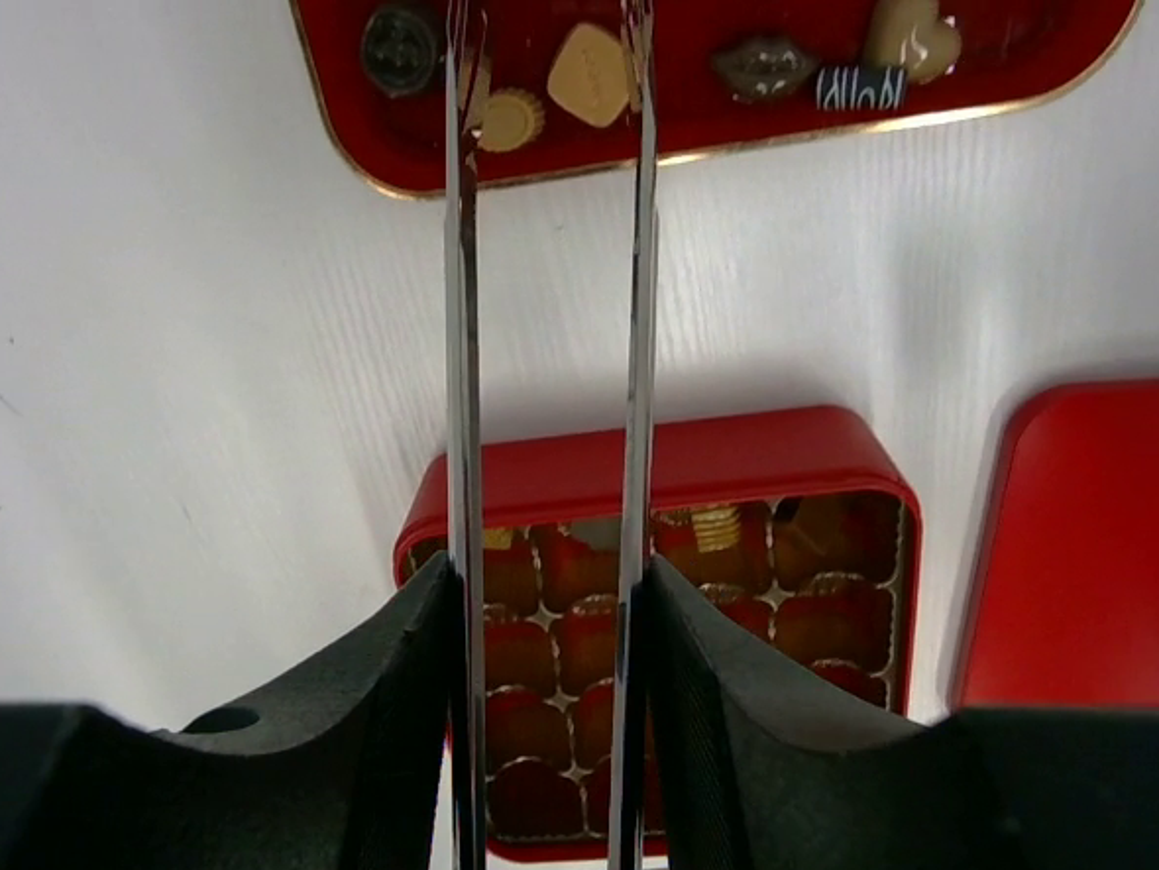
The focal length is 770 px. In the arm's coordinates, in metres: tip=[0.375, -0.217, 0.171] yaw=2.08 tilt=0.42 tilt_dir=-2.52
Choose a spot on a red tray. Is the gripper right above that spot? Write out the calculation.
Red tray: at (1028, 50)
Going straight down, the gripper lands at: (571, 339)
Error right in the picture ~ 0.138 m
Error up in the picture ~ 0.097 m
Picture right, in the arm's axes = (cos(yaw), sin(yaw)) = (cos(2.08), sin(2.08)) = (-0.487, 0.873)
Picture up, in the arm's axes = (-sin(yaw), cos(yaw)) = (-0.873, -0.487)
Move = error right * picture right + error up * picture up = 0.138 * (-0.487, 0.873) + 0.097 * (-0.873, -0.487) = (-0.152, 0.073) m
Target = tip + move = (0.375, -0.217) + (-0.152, 0.073) = (0.223, -0.144) m
Length of the move = sqrt((-0.152)**2 + 0.073**2) = 0.169 m
Lined up (within 0.02 m)? 0.169 >= 0.02, so no
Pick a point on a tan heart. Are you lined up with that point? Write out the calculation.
Tan heart: at (910, 38)
Going straight down, the gripper lands at: (571, 339)
Error right in the picture ~ 0.099 m
Error up in the picture ~ 0.099 m
Picture right, in the arm's axes = (cos(yaw), sin(yaw)) = (cos(2.08), sin(2.08)) = (-0.487, 0.873)
Picture up, in the arm's axes = (-sin(yaw), cos(yaw)) = (-0.873, -0.487)
Move = error right * picture right + error up * picture up = 0.099 * (-0.487, 0.873) + 0.099 * (-0.873, -0.487) = (-0.135, 0.038) m
Target = tip + move = (0.375, -0.217) + (-0.135, 0.038) = (0.240, -0.179) m
Length of the move = sqrt((-0.135)**2 + 0.038**2) = 0.140 m
Lined up (within 0.02 m)? 0.140 >= 0.02, so no
